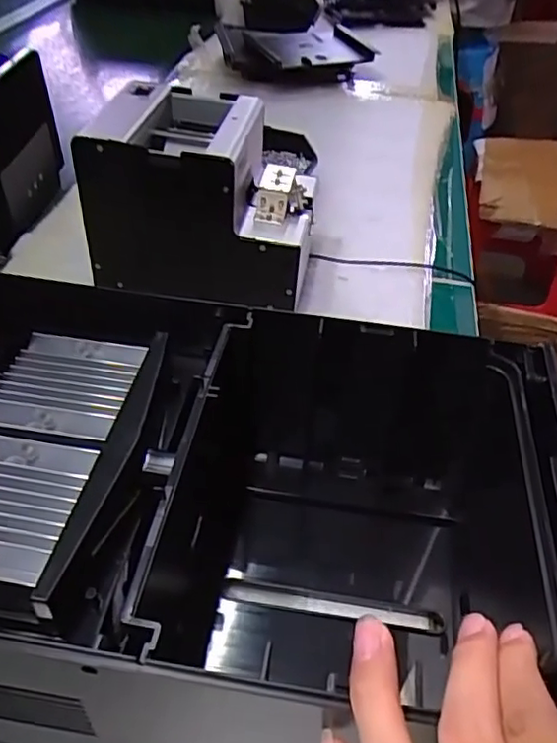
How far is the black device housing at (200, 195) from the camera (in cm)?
54.8
